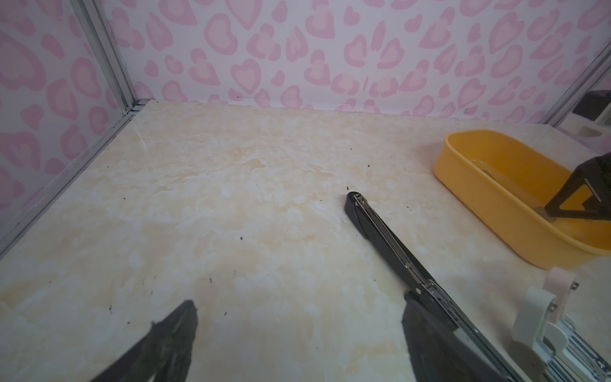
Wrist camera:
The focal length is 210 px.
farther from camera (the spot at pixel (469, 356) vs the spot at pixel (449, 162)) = the spot at pixel (449, 162)
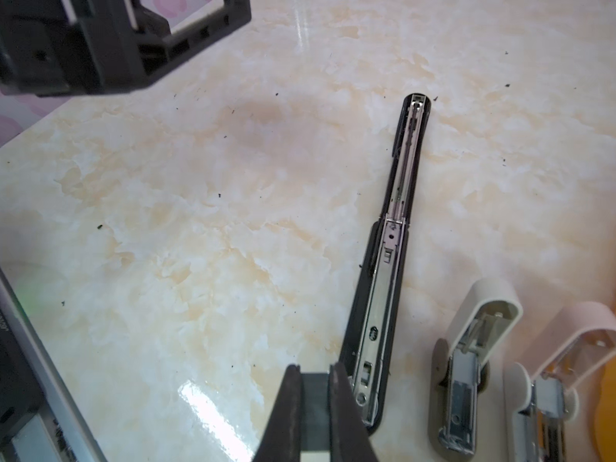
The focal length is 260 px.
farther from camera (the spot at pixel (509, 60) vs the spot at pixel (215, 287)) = the spot at pixel (509, 60)
